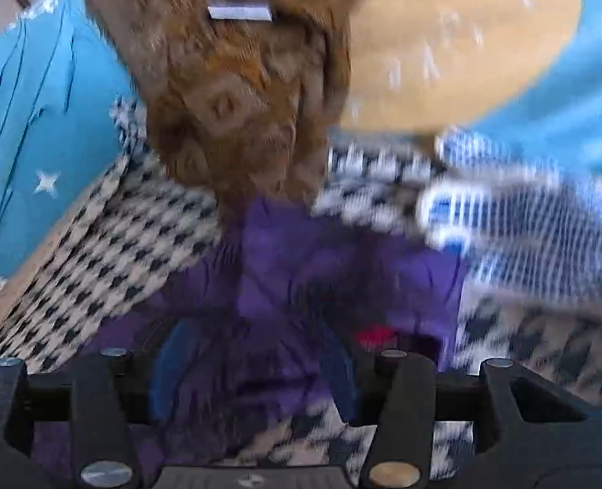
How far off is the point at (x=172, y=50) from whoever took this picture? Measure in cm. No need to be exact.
21 centimetres
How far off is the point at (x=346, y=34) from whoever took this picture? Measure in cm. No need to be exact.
22 centimetres
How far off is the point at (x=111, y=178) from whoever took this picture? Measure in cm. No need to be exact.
39 centimetres
